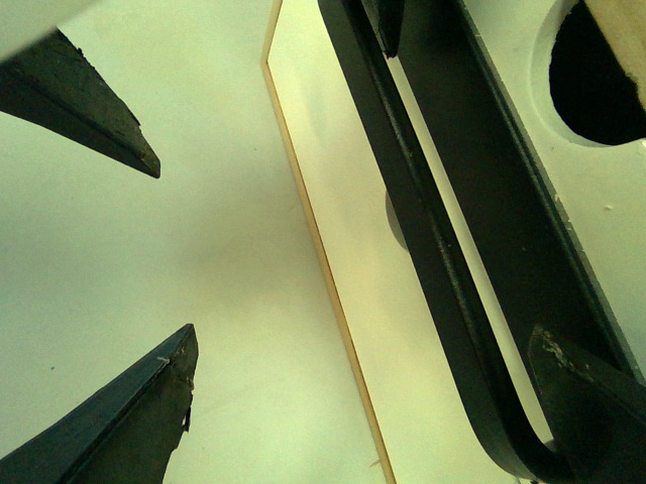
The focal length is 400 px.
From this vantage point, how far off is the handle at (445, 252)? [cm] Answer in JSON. {"result_cm": 9.3}
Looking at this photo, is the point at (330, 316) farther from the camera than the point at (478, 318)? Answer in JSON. {"result": true}
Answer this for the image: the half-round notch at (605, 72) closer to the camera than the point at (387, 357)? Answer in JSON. {"result": true}
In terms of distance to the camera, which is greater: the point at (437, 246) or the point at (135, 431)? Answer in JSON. {"result": "point at (437, 246)"}
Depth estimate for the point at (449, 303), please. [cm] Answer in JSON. {"result_cm": 9.3}
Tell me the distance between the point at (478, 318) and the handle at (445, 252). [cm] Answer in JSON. {"result_cm": 1.6}
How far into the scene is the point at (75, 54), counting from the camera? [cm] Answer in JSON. {"result_cm": 9.8}
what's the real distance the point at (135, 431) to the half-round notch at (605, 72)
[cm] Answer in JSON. {"result_cm": 12.2}
